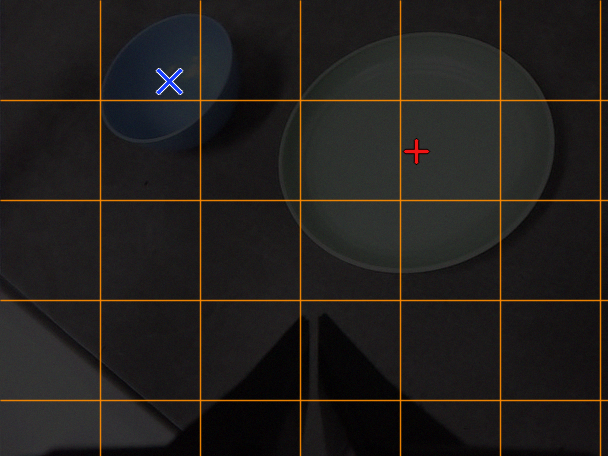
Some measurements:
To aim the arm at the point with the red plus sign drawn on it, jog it 8.3 cm to the right and 0.5 cm up.
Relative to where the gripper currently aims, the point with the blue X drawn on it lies 14.3 cm to the left and 5.2 cm up.
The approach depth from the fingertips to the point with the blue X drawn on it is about 35.3 cm.
